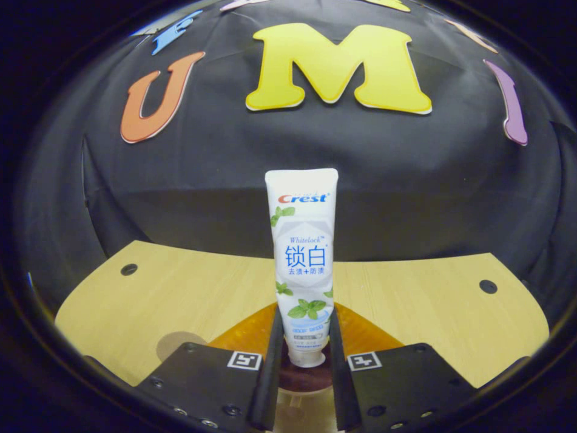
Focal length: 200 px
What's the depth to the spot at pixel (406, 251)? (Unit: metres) Approximately 0.372m
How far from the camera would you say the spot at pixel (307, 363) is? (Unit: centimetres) Approximately 11.0cm
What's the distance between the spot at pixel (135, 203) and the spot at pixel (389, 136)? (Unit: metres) Approximately 0.647m
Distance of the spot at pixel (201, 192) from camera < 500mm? Yes
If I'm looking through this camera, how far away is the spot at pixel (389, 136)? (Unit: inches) Approximately 11.3in
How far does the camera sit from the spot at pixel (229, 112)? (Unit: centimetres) Approximately 34.2cm
